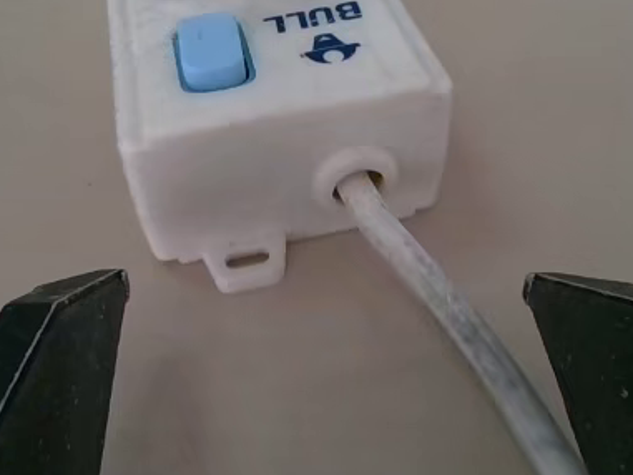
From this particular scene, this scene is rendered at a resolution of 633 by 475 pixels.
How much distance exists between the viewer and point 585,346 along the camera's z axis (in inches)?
3.45

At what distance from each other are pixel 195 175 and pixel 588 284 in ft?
0.207

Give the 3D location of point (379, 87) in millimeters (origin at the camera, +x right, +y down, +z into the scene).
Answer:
(10, -25, 110)

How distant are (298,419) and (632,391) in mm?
50

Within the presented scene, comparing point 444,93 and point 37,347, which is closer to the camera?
point 37,347

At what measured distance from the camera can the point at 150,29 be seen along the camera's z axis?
0.120 m

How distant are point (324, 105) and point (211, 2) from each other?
1.43 inches

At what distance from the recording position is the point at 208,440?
0.105m

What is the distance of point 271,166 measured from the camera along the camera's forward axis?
0.113 metres

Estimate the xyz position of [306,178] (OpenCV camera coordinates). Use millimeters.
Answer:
(-2, -11, 117)

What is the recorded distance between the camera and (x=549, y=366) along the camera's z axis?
0.104 meters

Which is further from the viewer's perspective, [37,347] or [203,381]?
[203,381]

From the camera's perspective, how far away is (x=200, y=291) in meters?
0.124

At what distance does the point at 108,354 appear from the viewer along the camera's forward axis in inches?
3.54

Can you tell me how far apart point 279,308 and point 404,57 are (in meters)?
0.050

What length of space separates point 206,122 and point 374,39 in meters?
0.035

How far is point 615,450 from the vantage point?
0.268 feet

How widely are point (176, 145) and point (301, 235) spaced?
0.033 metres

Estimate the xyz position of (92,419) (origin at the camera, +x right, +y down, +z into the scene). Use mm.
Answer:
(-29, 23, 82)

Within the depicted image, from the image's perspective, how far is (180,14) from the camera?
0.123 m

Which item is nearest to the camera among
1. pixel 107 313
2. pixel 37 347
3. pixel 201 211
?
pixel 37 347

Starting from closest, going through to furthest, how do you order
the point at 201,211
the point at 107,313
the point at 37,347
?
the point at 37,347
the point at 107,313
the point at 201,211
